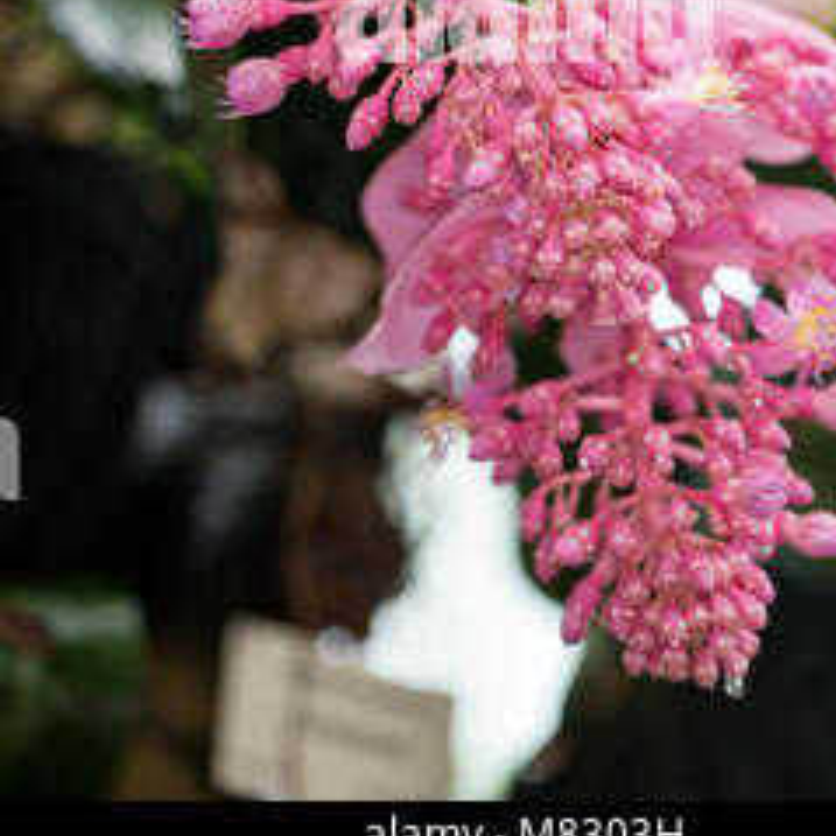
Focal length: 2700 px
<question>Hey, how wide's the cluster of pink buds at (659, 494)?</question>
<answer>8.2 cm.</answer>
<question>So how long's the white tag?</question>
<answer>9.3 cm.</answer>
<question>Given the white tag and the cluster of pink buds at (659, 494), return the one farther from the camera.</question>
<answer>The white tag.</answer>
